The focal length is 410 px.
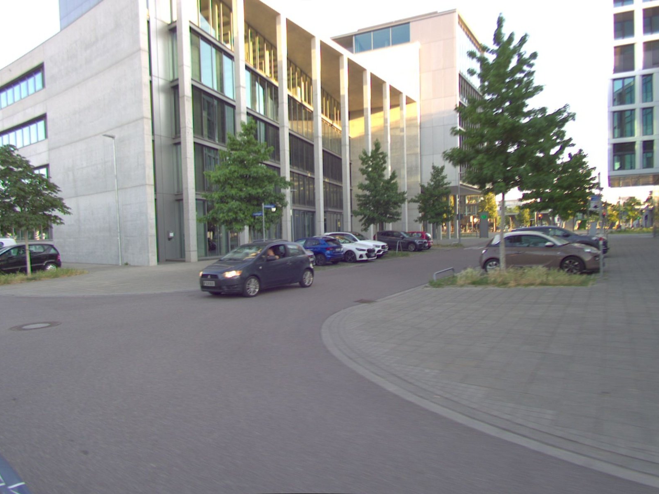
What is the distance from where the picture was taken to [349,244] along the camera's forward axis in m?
23.3

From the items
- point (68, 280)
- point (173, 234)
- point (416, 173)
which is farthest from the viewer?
point (416, 173)

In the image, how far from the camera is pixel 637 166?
45.6 m

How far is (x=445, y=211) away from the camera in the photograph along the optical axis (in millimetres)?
38665

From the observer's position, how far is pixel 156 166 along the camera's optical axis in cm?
2449

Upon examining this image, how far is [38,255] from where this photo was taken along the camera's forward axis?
1967 centimetres

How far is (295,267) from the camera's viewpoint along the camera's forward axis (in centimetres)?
1265

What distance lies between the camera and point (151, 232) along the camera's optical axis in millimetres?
21524

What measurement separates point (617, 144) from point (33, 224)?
2121 inches

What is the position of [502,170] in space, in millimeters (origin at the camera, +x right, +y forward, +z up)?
(4698, 11474, 2043)

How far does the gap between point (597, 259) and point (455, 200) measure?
55591mm

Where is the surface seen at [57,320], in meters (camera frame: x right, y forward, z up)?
(-5.40, 7.88, -1.43)

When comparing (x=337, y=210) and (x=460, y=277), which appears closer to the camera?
(x=460, y=277)

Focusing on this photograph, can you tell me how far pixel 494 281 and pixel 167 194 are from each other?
2024 cm

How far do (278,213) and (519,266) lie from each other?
959 centimetres

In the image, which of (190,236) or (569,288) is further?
(190,236)

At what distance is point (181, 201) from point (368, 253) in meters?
12.2

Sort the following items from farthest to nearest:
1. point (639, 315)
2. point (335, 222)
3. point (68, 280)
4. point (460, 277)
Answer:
point (335, 222), point (68, 280), point (460, 277), point (639, 315)

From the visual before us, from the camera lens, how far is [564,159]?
11.2m

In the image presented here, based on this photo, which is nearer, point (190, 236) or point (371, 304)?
point (371, 304)

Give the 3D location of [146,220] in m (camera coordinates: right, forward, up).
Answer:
(-9.74, 21.35, 1.36)

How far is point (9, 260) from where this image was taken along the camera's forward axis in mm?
18686

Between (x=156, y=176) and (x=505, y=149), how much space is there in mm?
19880
